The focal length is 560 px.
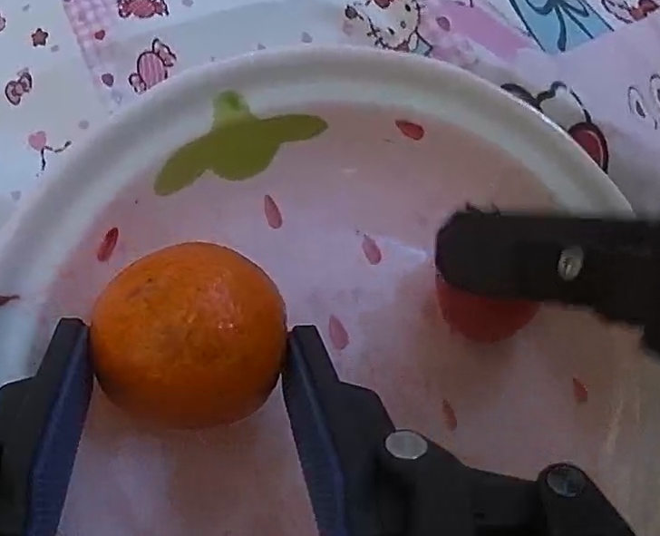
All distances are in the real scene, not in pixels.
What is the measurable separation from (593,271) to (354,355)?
0.069m

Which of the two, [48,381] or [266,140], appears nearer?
[48,381]

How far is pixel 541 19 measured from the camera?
0.622ft

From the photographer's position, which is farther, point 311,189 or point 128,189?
point 311,189

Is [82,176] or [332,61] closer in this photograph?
[82,176]

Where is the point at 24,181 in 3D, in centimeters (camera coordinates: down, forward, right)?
(-2.1, 12.6, -7.7)

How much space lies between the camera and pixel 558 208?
16.6 cm

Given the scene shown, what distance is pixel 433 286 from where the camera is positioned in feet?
0.535

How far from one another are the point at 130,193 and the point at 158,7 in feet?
0.206

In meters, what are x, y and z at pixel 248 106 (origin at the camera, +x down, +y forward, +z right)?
(-0.044, 0.147, -0.021)

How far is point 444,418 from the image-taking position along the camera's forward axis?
153mm

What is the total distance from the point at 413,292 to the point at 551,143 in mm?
64

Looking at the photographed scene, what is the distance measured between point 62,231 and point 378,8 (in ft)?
0.405

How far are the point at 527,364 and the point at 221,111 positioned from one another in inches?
4.58

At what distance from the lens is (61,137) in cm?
13.2

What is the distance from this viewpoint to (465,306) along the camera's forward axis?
5.92 inches

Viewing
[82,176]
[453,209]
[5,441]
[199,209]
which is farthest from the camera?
[453,209]

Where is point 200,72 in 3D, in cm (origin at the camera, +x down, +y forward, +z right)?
(-5.2, 13.9, -3.3)

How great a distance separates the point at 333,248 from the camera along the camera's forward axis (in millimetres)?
160

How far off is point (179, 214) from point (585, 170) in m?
0.124

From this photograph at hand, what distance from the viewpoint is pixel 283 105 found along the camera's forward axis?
0.496 ft

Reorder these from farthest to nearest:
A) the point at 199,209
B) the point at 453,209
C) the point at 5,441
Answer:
the point at 453,209, the point at 199,209, the point at 5,441

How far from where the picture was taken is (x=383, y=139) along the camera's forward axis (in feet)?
0.535
